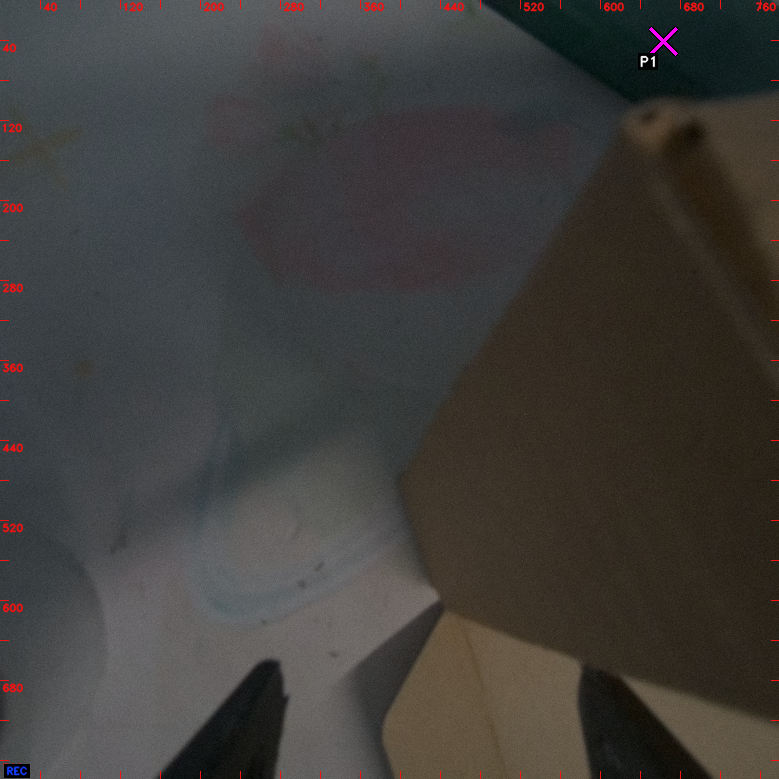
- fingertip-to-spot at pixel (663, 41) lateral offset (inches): 5 right
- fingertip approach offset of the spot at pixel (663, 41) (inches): 8
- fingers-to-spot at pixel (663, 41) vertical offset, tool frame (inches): 6 up
